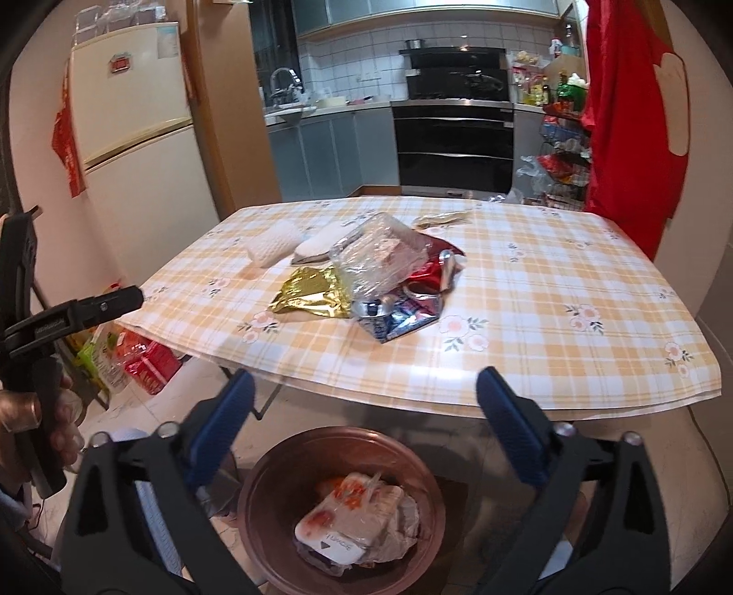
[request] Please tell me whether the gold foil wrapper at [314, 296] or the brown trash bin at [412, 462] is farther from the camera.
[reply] It's the gold foil wrapper.
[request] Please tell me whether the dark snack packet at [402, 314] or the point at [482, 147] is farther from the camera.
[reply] It's the point at [482, 147].
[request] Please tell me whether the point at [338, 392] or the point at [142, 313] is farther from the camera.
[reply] It's the point at [142, 313].
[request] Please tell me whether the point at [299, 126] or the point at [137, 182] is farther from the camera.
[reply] It's the point at [299, 126].
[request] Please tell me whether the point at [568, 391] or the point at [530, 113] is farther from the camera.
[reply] It's the point at [530, 113].
